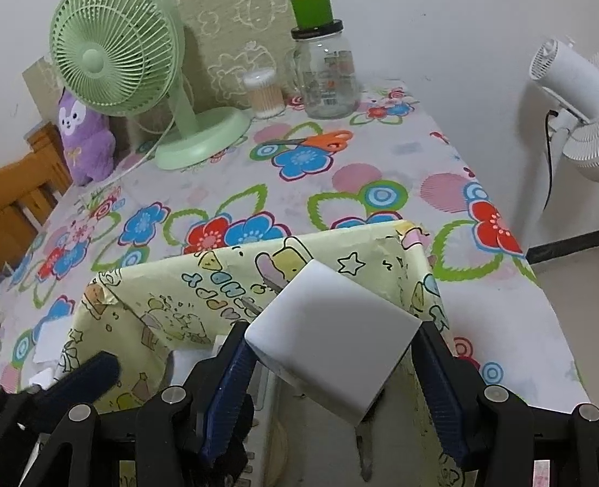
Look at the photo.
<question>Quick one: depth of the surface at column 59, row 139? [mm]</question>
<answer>approximately 593 millimetres</answer>
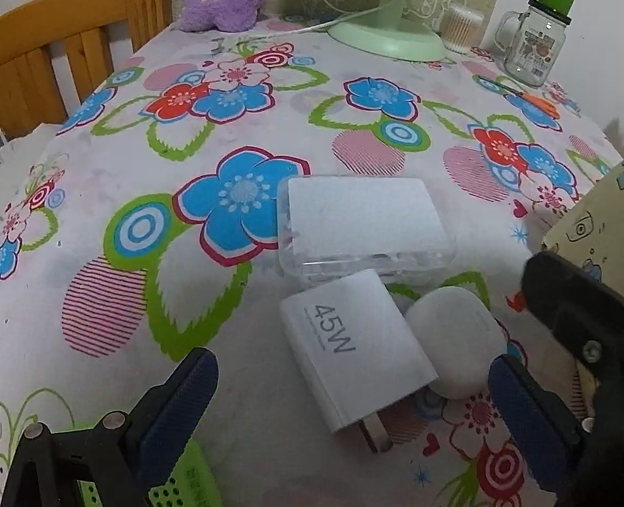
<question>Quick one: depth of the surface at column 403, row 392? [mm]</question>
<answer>approximately 113 millimetres</answer>
